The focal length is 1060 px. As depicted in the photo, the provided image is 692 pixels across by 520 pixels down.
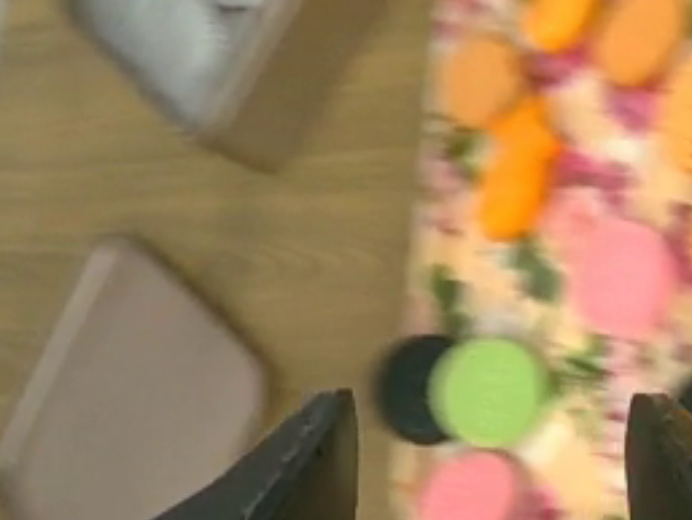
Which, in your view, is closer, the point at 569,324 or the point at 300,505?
the point at 300,505

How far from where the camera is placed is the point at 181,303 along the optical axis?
61.4 centimetres

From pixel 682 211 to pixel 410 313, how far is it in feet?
0.451

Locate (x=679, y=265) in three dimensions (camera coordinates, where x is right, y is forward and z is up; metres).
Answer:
(0.129, 0.399, -0.002)

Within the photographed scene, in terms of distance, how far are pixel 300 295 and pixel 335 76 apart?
11.8 cm

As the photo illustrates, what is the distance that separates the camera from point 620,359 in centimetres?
40.2

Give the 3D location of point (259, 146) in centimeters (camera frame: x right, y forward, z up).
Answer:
(-4.3, 58.0, 5.8)

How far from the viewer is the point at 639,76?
0.438m

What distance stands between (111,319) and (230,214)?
0.105 m

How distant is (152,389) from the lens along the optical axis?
1.978ft

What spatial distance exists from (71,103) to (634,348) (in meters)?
0.501

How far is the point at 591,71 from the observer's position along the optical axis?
459 millimetres

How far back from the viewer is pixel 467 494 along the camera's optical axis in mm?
407

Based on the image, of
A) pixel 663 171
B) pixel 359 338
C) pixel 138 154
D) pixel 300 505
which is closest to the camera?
pixel 300 505

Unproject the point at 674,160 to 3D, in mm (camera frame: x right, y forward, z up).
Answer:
(130, 415, 40)

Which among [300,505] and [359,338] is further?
[359,338]

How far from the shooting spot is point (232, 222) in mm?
608

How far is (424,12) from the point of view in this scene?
1.846 feet

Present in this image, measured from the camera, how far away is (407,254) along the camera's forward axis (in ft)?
1.676

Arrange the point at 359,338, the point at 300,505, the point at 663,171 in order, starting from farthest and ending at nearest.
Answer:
the point at 359,338 → the point at 663,171 → the point at 300,505

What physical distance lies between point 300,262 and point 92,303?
0.175 metres

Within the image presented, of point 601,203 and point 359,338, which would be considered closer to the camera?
point 601,203

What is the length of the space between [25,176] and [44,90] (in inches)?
2.74
